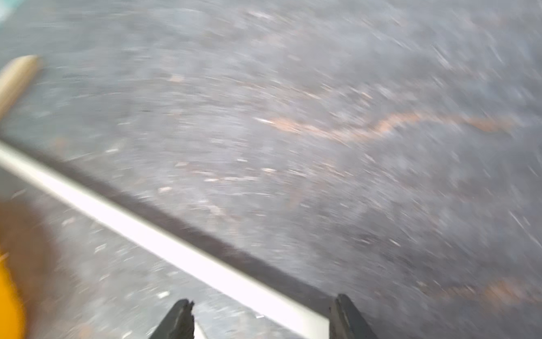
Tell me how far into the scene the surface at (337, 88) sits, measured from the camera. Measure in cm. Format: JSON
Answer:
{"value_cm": 23.0}
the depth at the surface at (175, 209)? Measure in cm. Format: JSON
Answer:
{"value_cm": 21.9}
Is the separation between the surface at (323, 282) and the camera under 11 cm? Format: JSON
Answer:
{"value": false}
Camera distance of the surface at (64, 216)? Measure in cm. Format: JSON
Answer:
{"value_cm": 24.0}
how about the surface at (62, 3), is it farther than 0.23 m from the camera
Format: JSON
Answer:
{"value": true}
